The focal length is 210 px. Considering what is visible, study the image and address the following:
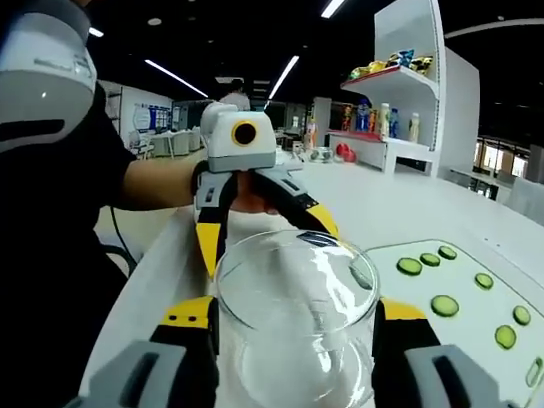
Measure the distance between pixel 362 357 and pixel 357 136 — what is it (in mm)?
1102

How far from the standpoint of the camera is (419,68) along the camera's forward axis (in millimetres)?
745

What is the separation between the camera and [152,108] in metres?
5.640

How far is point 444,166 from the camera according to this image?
6.556 feet

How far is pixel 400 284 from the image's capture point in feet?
0.599

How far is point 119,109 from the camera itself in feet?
12.132

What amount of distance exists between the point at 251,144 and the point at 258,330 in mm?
176

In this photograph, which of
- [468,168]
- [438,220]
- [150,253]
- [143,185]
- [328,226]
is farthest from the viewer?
[468,168]

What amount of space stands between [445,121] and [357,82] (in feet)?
5.839

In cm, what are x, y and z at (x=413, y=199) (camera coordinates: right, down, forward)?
(39.4, -1.1, 49.5)

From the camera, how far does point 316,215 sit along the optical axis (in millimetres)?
183

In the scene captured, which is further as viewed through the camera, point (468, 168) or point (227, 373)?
point (468, 168)

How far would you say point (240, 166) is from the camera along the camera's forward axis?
226 mm

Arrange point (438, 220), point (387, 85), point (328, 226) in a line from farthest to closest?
point (387, 85) > point (438, 220) > point (328, 226)

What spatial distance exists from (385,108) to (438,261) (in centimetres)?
90.4

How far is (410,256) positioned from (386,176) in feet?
2.150

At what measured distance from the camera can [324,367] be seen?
0.113m

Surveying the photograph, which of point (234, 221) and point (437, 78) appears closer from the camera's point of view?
point (234, 221)

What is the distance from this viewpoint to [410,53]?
707 millimetres

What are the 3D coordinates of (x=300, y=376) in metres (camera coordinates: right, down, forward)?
(0.016, 0.117, 0.107)

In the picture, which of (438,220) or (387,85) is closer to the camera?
(438,220)

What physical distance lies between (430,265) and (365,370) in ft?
0.575

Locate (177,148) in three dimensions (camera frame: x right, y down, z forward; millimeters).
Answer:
(-2759, -1580, 5539)
